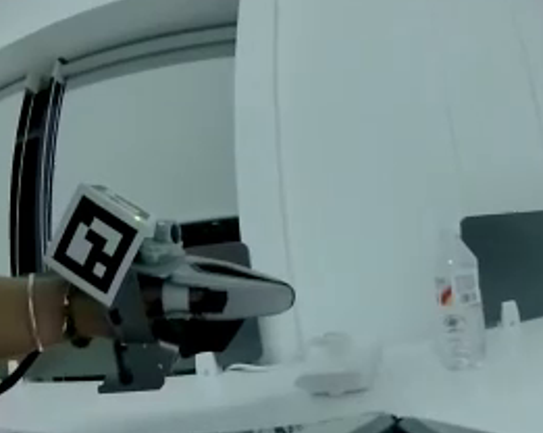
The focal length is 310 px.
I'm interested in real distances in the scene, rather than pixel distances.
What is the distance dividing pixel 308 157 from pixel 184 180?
41.2 centimetres

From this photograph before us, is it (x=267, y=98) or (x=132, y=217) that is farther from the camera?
(x=267, y=98)

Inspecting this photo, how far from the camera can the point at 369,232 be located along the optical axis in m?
0.687

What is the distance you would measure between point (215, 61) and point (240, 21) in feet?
0.732

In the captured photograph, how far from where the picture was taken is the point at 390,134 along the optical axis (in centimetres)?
71.1

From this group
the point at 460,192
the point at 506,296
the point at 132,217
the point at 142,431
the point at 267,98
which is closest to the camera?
the point at 132,217

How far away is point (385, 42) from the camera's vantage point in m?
0.749

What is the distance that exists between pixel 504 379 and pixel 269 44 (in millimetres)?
869

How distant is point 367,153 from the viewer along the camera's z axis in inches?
28.05

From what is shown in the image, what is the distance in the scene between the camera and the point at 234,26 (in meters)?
1.008

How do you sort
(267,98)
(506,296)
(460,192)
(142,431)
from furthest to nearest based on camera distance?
(267,98)
(460,192)
(506,296)
(142,431)

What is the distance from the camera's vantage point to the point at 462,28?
0.729m

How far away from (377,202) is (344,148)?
14.8 centimetres

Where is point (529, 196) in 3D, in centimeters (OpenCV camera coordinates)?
(65.3, -7.6, 63.3)

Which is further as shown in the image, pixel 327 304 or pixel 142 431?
pixel 327 304

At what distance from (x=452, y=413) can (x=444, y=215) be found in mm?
512

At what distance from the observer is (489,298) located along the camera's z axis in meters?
0.513

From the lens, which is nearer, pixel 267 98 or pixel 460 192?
pixel 460 192

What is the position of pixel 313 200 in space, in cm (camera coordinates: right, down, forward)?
(9.1, -3.6, 71.4)

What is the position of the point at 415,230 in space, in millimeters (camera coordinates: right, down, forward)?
(324, 26, 670)

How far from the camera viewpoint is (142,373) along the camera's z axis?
0.248 meters

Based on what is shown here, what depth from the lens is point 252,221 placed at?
28.47 inches

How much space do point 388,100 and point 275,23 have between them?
35.7 centimetres
